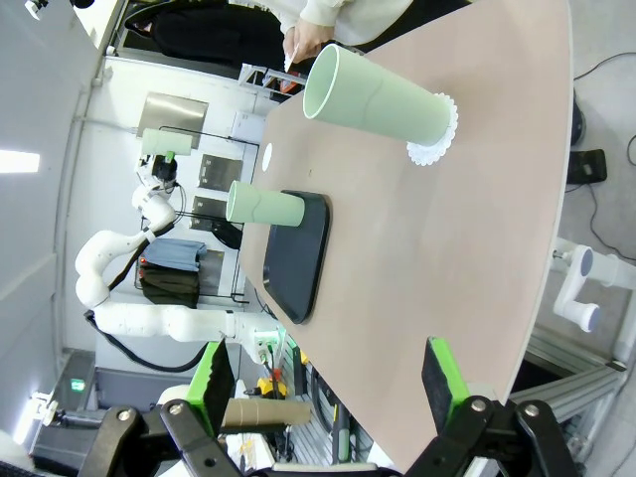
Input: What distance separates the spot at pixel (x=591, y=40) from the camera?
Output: The spot at pixel (x=591, y=40) is at a depth of 87.4cm.
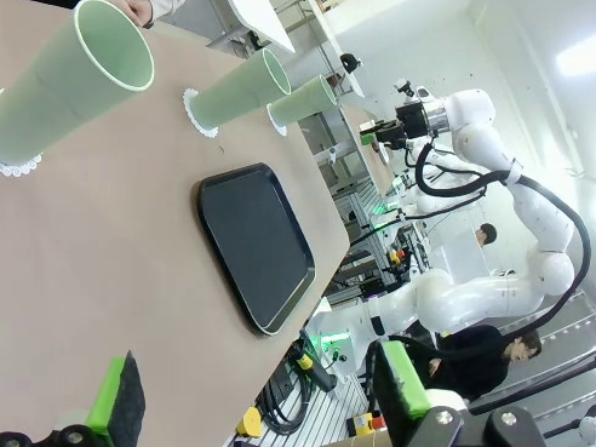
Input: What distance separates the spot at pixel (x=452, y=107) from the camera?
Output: The spot at pixel (x=452, y=107) is at a depth of 97.8cm.
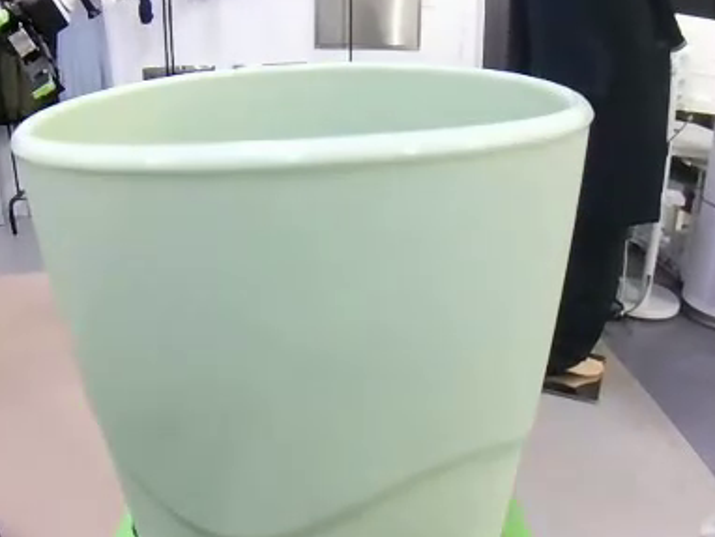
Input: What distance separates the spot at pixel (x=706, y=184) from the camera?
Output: The spot at pixel (x=706, y=184) is at a depth of 261.9cm.
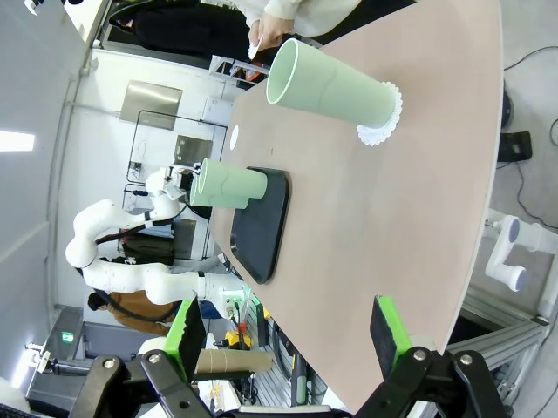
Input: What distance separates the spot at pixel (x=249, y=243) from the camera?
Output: The spot at pixel (x=249, y=243) is at a depth of 82.9cm.
